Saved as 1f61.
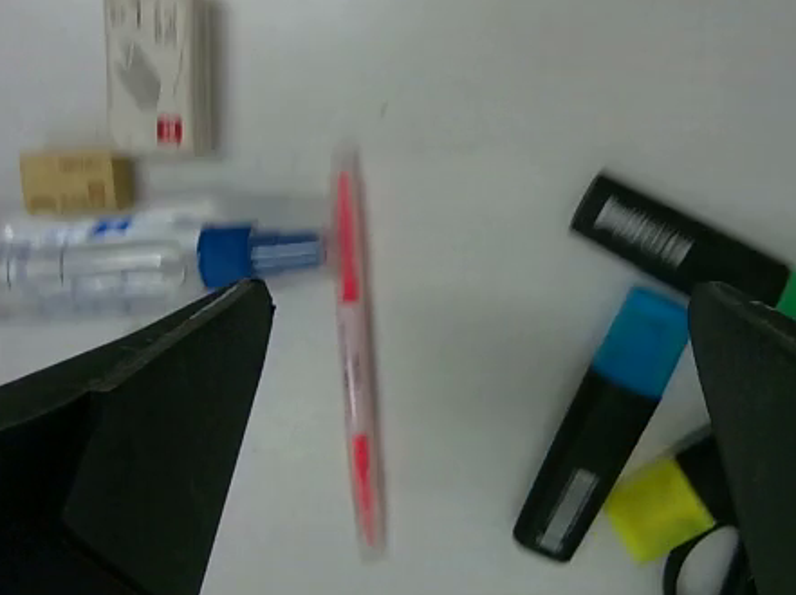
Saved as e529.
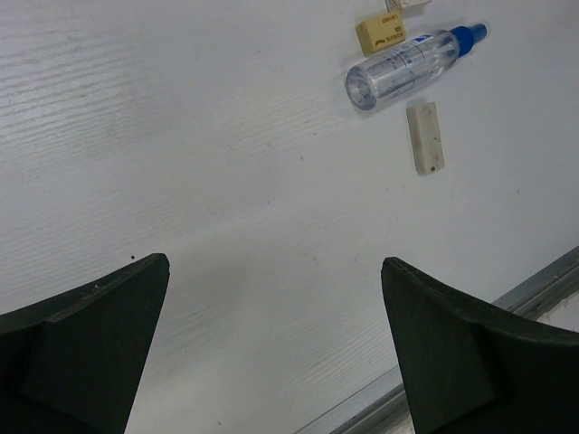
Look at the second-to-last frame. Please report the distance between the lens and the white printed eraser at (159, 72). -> Approximately 23 centimeters
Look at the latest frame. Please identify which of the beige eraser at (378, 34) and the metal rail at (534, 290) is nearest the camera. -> The beige eraser
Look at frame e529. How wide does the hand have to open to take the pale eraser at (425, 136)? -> Approximately 2 centimeters
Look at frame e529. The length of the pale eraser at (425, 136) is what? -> Approximately 6 centimeters
